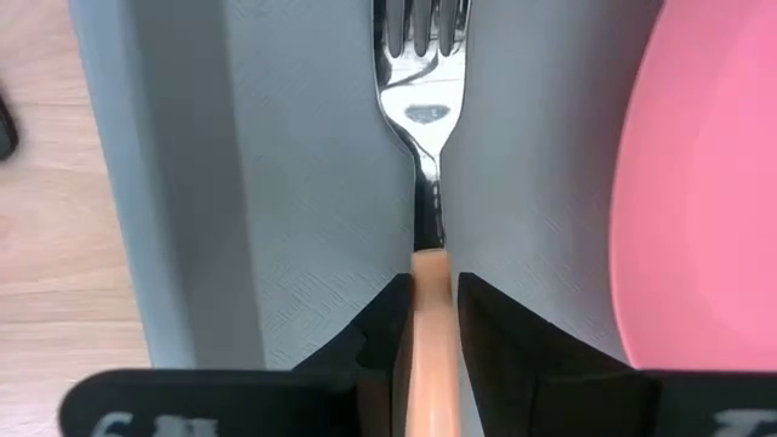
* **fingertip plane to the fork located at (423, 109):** 0.009 m
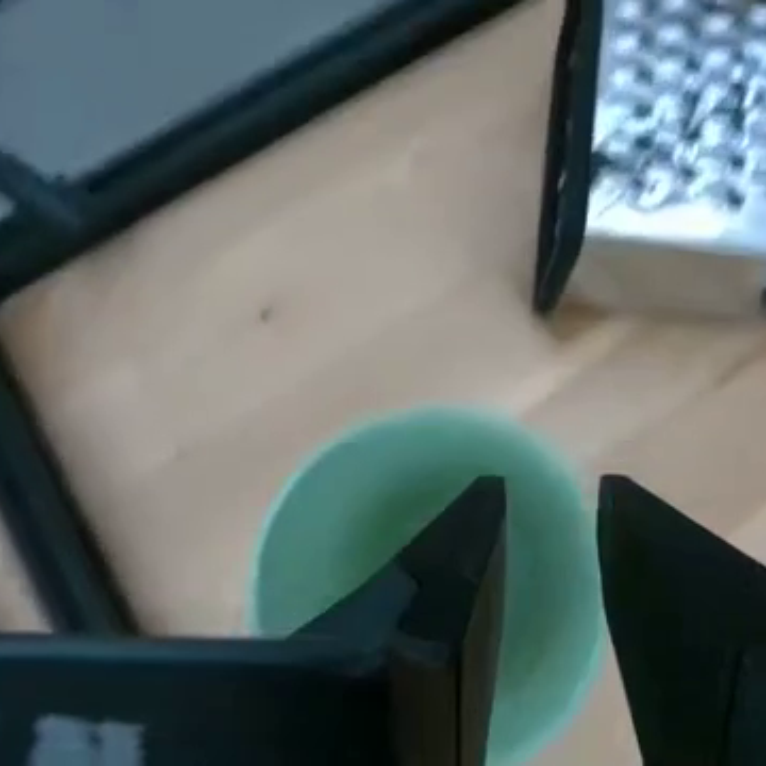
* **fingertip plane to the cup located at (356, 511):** 0.055 m
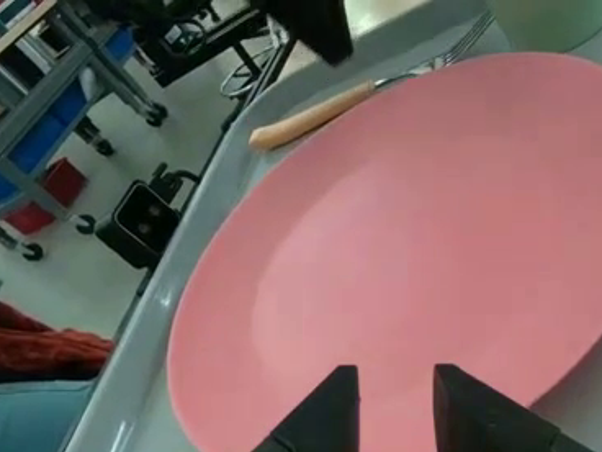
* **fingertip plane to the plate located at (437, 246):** 0.140 m
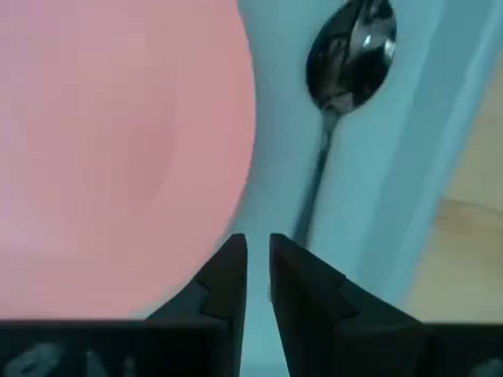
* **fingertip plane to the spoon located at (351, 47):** 0.067 m
